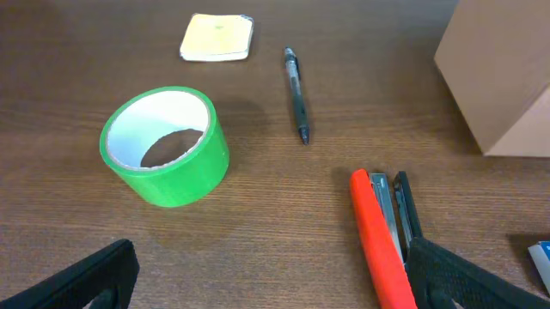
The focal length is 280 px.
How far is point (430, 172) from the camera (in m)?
0.227
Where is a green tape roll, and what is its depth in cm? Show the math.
Location: (170, 110)
Edge pixels: (139, 95), (192, 201)
Span in pixels = sqrt((192 - 139)^2 + (201 - 95)^2) = 119 px
Real span: about 9.8 cm
Distance = focal length * real span / span in pixels = 280 * 9.8 / 119 = 23.1 cm
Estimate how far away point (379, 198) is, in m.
0.204
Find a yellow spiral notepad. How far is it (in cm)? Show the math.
Location: (218, 33)
Edge pixels: (183, 36), (250, 39)
Span in pixels = sqrt((250 - 183)^2 + (39 - 36)^2) = 67 px
Real span: about 8.6 cm
Distance = focal length * real span / span in pixels = 280 * 8.6 / 67 = 35.9 cm
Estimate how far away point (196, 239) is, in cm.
21.0
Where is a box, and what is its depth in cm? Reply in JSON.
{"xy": [493, 50], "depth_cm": 20.2}
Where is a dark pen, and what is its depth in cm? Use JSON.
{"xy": [290, 60], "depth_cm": 31.3}
